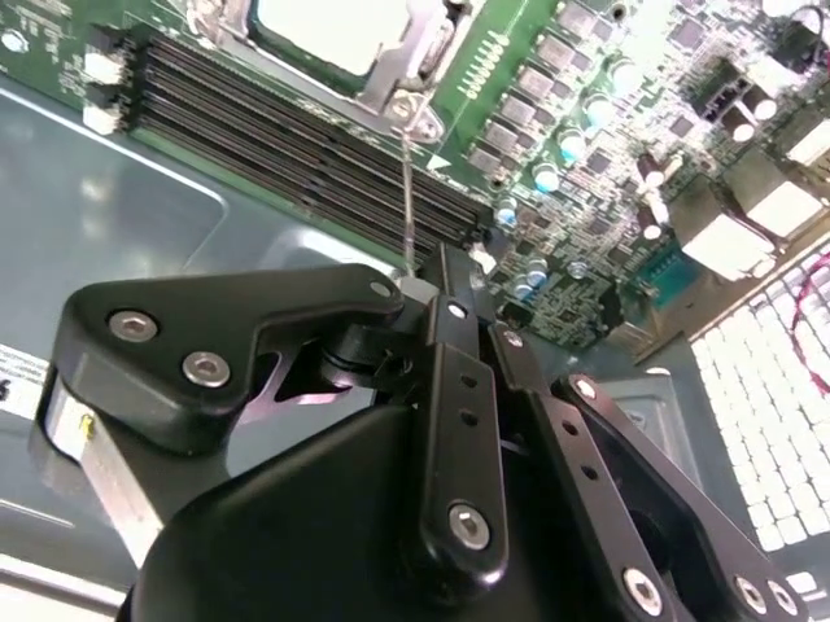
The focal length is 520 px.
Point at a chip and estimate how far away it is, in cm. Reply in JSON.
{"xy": [534, 83], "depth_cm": 16.4}
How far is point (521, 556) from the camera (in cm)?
7.3
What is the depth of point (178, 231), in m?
0.193
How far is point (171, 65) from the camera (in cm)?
18.1
